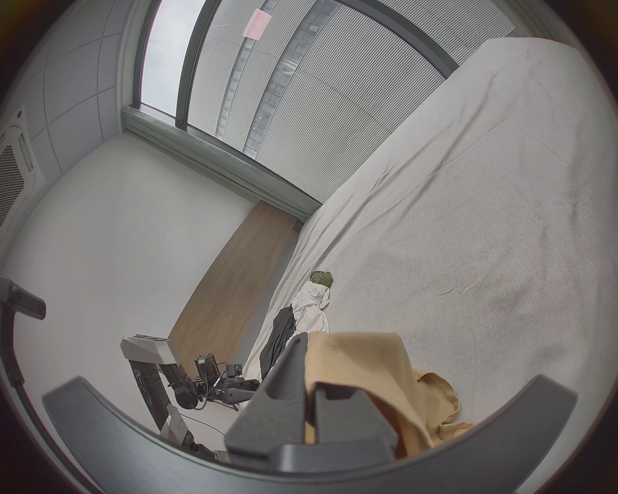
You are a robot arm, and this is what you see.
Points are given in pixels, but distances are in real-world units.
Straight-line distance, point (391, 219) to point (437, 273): 22.9 cm.
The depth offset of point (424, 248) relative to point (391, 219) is -14.4 cm.
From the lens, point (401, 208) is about 41.1 cm away.
